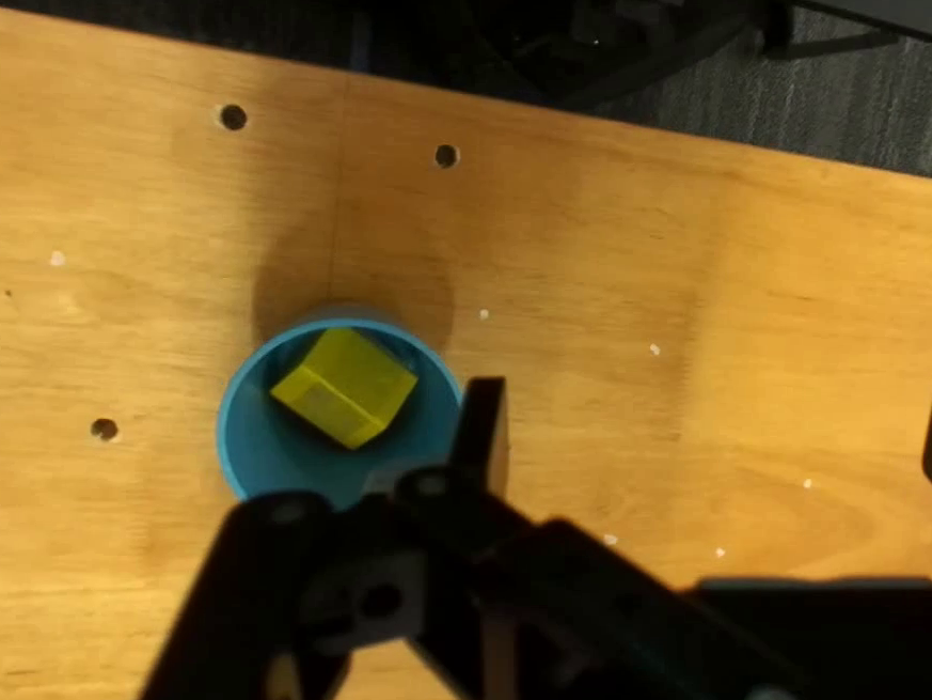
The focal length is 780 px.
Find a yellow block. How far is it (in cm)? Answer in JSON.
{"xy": [348, 385], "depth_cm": 30.0}
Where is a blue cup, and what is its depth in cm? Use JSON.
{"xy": [241, 454], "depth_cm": 26.5}
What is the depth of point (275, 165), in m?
0.31
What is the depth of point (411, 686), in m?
0.38
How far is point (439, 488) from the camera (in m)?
0.11
